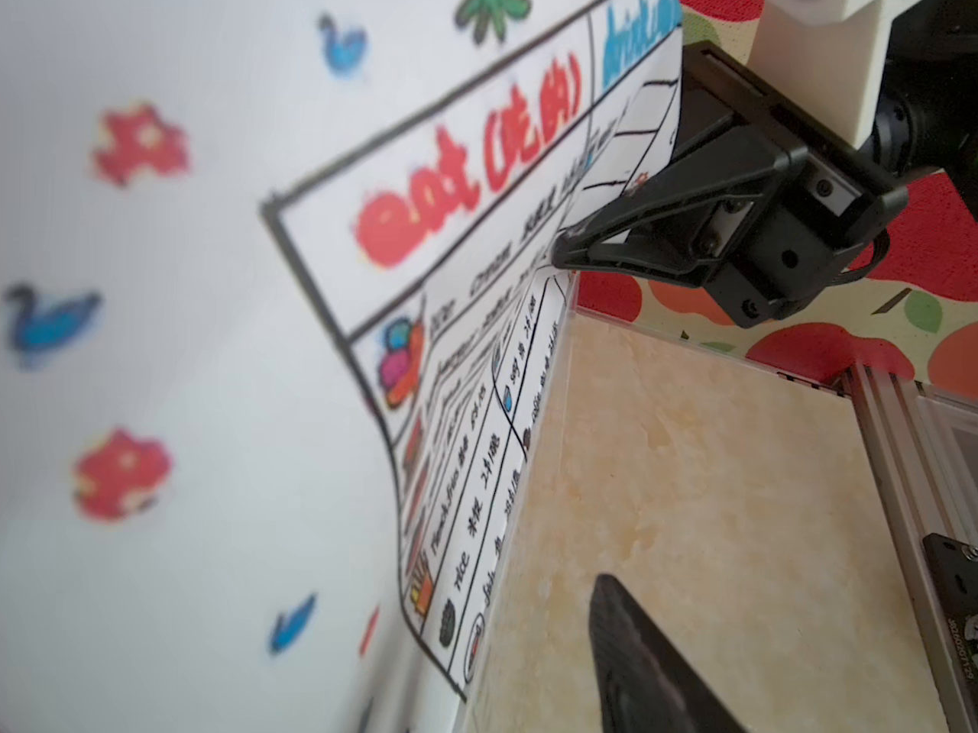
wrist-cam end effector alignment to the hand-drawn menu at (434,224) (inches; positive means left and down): (+0.0, -2.7)
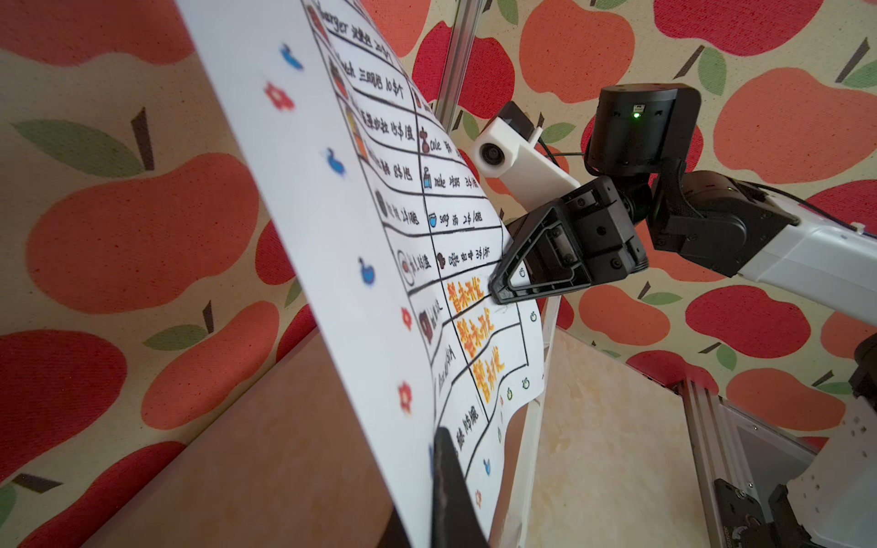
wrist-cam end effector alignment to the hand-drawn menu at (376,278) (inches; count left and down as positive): (+0.6, -2.0)
